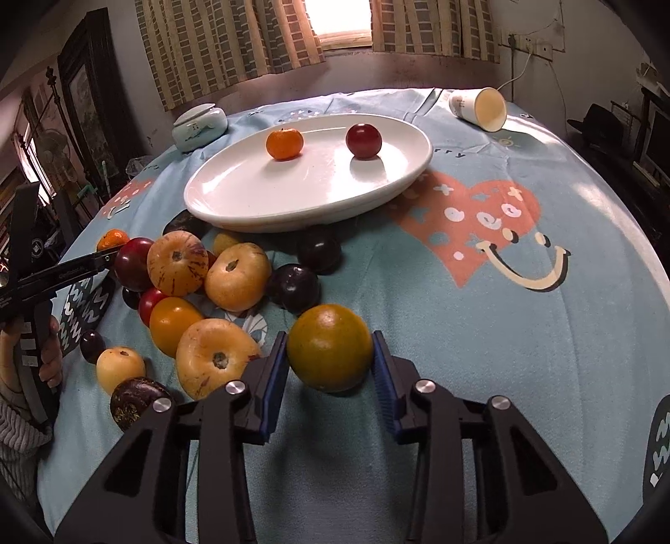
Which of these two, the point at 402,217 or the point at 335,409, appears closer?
the point at 335,409

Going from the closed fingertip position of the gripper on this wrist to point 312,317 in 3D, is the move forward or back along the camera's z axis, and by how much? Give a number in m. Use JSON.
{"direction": "back", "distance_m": 0.019}

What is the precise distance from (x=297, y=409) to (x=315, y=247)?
0.096 meters

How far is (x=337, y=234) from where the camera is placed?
18.9 cm

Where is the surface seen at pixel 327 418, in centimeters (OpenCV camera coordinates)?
(-0.2, 6.9, 10.8)

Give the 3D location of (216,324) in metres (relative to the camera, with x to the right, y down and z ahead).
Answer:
(-0.057, 0.025, 0.117)

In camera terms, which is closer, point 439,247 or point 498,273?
point 498,273

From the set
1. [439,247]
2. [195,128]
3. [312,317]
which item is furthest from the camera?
[195,128]

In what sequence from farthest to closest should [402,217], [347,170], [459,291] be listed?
[347,170]
[402,217]
[459,291]

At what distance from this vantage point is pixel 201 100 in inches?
38.40

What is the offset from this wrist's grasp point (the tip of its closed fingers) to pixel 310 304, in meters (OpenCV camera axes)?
(-0.013, -0.019, 0.014)

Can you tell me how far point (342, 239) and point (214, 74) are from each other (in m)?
1.258

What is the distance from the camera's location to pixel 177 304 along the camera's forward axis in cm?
13.2

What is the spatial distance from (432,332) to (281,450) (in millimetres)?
98

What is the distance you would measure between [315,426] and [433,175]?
0.759 feet

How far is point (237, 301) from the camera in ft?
0.475

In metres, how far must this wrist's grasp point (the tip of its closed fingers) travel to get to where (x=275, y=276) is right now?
0.053

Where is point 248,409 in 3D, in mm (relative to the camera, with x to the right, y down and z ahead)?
(-26, 43, 70)

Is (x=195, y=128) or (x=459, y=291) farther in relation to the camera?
(x=195, y=128)

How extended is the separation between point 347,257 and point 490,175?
0.579 ft

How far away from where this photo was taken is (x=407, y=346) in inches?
4.91

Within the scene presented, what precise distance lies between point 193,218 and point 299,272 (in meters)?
0.146

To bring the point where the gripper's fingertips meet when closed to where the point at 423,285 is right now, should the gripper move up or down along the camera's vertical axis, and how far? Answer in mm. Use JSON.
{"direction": "up", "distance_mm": 29}

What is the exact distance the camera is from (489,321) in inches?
4.80

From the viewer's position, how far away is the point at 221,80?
2.843ft

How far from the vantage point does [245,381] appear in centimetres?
8.3

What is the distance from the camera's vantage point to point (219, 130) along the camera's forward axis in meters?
0.476
